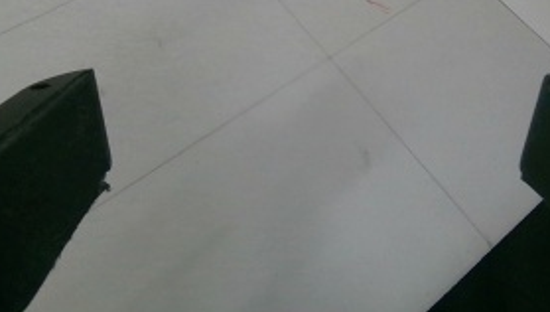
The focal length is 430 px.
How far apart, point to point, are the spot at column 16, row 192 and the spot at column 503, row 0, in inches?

9.4 in

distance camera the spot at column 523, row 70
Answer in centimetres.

20.5 cm

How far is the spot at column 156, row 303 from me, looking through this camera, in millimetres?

159 mm

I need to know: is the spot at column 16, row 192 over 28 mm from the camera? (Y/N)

Y

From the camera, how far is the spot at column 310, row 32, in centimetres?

20.2 cm

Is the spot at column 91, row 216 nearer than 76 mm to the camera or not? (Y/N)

N

